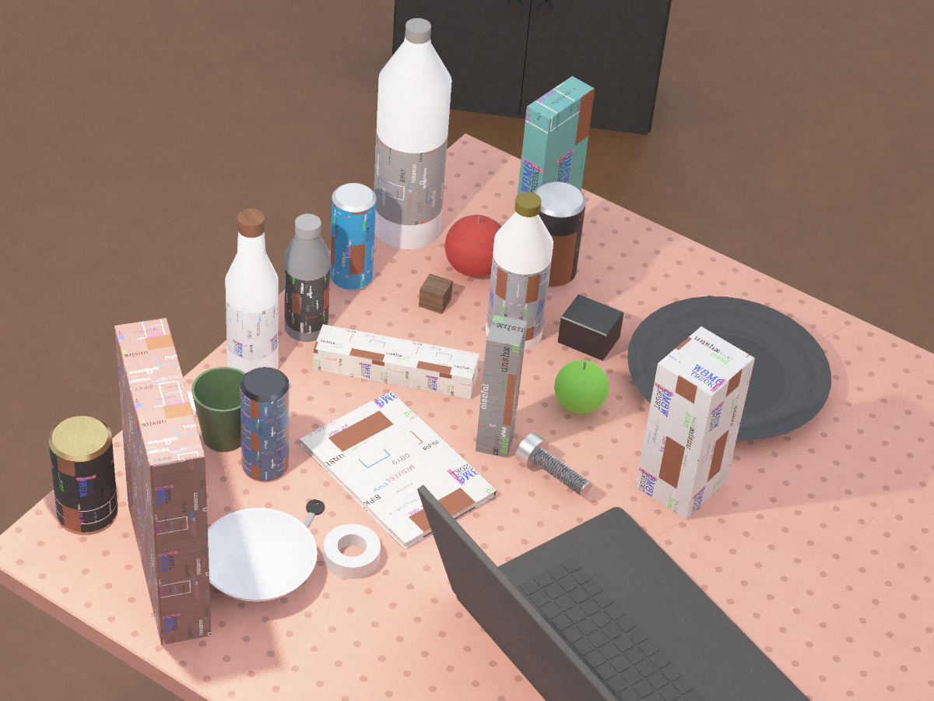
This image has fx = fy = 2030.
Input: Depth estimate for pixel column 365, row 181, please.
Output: 3.98m
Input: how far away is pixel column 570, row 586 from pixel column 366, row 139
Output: 2.04m
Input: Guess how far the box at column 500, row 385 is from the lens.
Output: 2.25m
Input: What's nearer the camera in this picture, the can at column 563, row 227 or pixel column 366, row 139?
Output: the can at column 563, row 227
